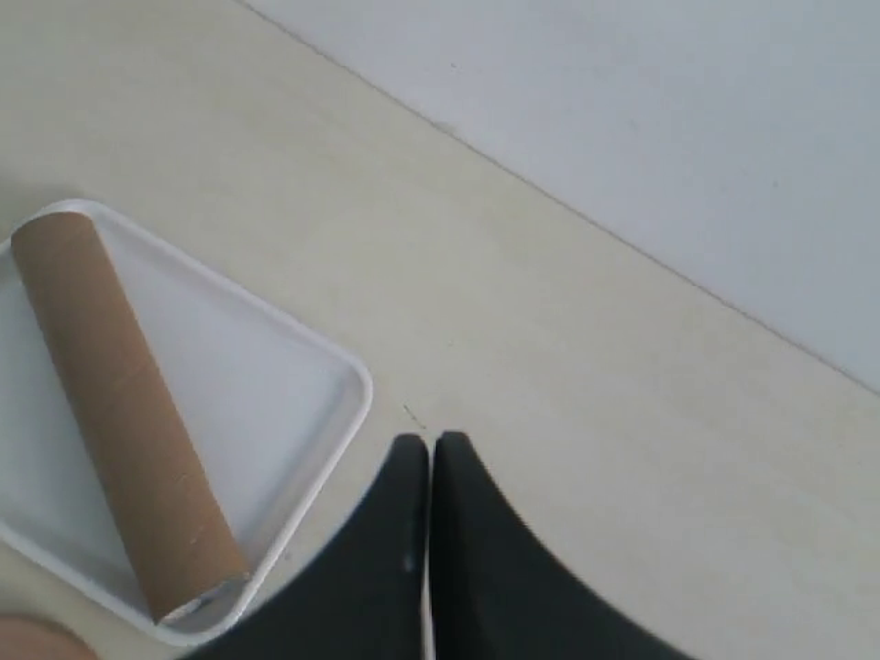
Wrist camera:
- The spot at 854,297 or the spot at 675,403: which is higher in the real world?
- The spot at 854,297
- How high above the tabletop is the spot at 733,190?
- 106 millimeters
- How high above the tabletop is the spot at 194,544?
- 49 millimeters
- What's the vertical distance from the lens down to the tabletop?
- 435 millimeters
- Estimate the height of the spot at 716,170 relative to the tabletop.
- 114 millimeters
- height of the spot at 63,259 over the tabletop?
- 51 millimeters
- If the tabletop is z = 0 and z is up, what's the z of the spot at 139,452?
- 48 millimeters
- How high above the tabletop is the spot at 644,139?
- 106 millimeters
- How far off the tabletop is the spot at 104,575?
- 0 millimeters
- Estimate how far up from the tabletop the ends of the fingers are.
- 317 millimeters
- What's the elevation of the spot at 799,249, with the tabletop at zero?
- 89 millimeters
